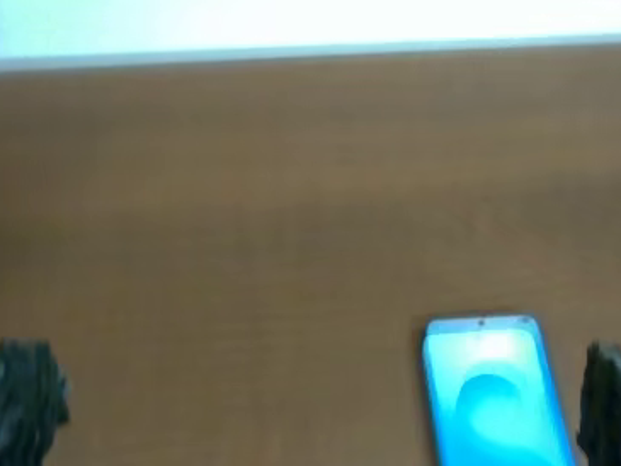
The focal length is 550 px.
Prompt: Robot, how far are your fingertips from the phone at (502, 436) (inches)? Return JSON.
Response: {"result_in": 10.1}

